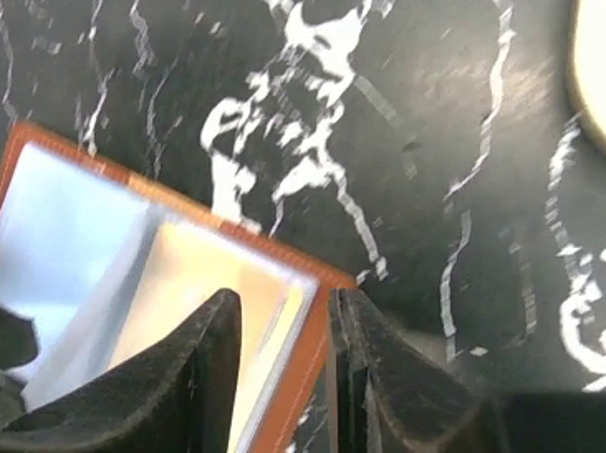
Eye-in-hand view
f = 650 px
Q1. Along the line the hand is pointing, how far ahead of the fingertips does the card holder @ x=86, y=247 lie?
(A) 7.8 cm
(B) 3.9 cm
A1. A

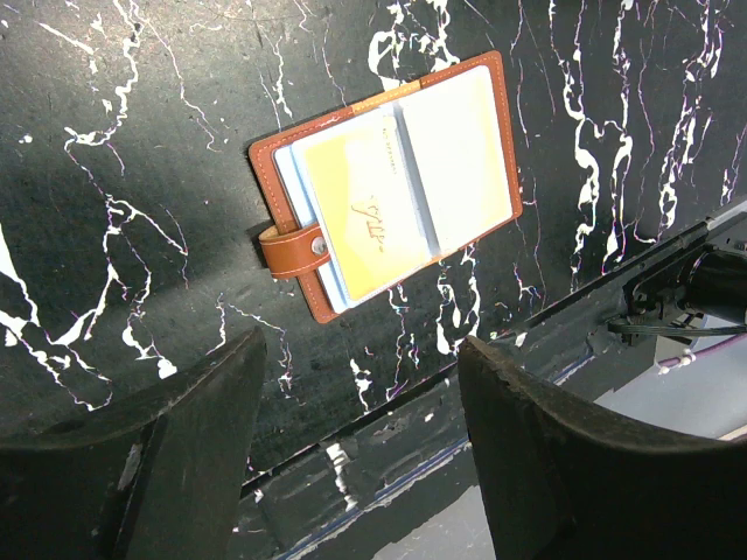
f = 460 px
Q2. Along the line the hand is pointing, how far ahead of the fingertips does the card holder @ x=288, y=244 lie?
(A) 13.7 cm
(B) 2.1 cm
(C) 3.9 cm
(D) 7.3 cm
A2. D

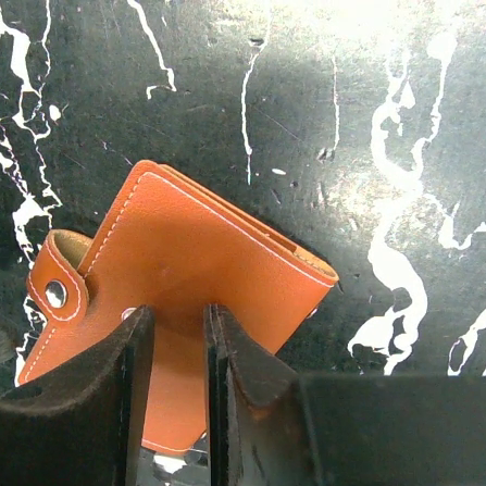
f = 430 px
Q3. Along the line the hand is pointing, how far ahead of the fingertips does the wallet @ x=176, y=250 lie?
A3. 1.1 cm

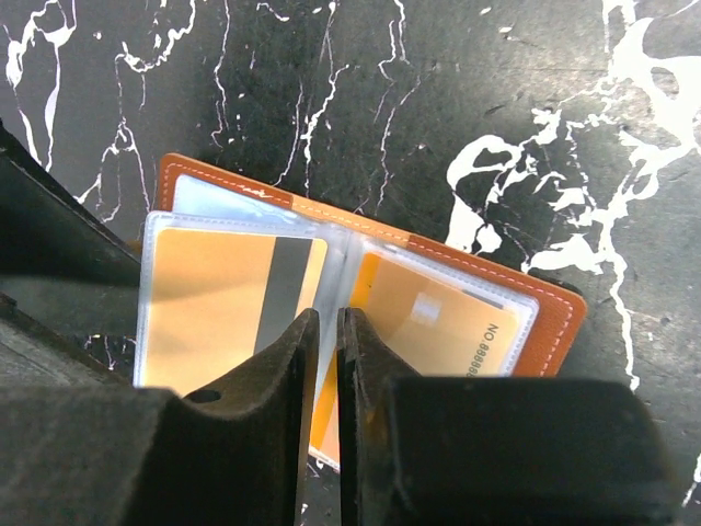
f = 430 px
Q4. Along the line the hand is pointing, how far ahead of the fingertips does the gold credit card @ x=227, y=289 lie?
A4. 0.7 cm

